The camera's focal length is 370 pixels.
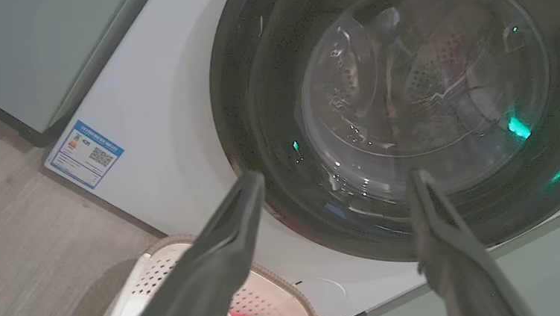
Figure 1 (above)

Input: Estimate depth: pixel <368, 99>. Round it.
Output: 46 centimetres
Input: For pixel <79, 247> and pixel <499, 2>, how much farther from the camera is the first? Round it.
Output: 25 centimetres
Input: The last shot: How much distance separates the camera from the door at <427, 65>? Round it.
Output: 42 centimetres
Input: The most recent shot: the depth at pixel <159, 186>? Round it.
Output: 59 centimetres
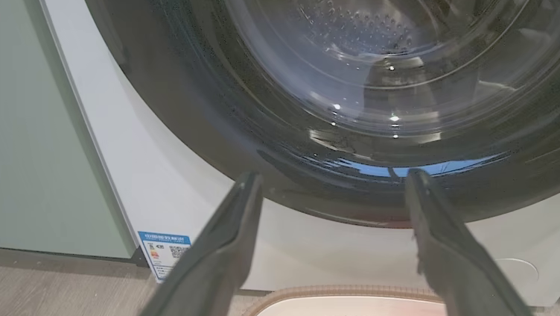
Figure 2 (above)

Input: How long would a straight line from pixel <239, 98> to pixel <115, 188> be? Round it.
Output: 23 centimetres
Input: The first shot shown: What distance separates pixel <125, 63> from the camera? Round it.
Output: 46 centimetres
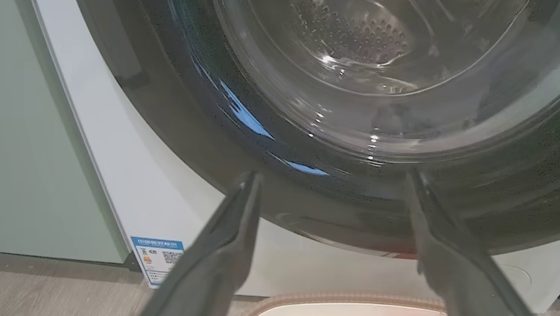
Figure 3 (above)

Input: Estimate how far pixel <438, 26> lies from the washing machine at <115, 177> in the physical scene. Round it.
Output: 38 centimetres
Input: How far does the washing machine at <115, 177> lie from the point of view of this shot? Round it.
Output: 45 centimetres
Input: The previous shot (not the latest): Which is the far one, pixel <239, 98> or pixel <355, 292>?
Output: Pixel <355, 292>
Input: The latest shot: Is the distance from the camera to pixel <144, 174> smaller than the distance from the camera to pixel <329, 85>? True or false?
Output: False
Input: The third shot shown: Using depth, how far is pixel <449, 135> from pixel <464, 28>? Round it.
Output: 10 centimetres
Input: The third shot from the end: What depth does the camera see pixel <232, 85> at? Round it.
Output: 42 centimetres
